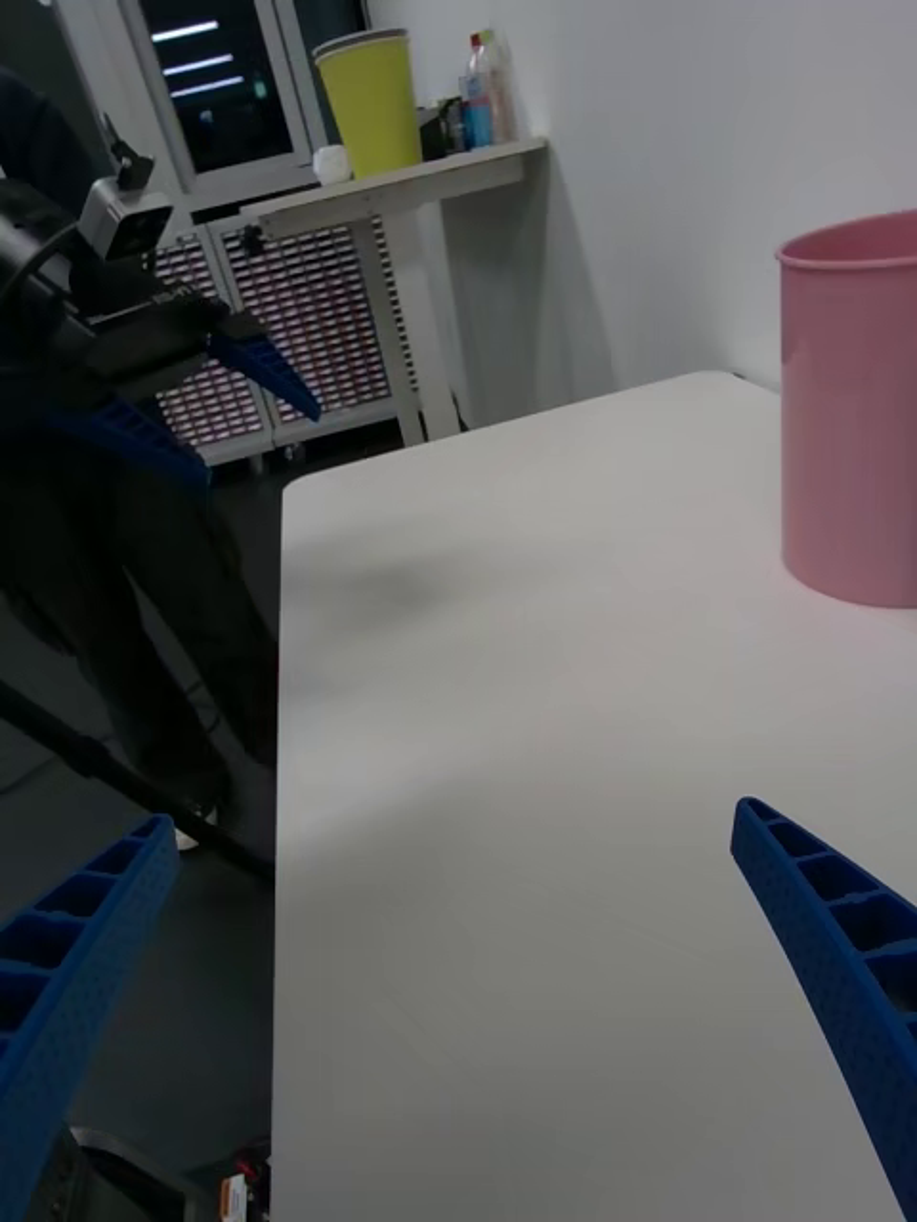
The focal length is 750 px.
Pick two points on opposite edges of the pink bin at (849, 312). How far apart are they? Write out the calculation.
Actual span ~ 25.6 cm
Edges: (847, 224), (847, 598)
Span in pixels = 598 - 224 = 374 px
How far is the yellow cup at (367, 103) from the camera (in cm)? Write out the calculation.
Actual span ~ 16.8 cm
Edges: (333, 111), (411, 93)
Span in pixels = sqrt((411 - 333)**2 + (111 - 93)**2) = 80 px
Distance = focal length * actual span / span in pixels = 750 * 16.8 / 80 = 157.5 cm
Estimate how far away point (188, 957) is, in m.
1.274
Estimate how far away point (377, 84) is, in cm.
151.5
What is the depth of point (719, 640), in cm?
51.0
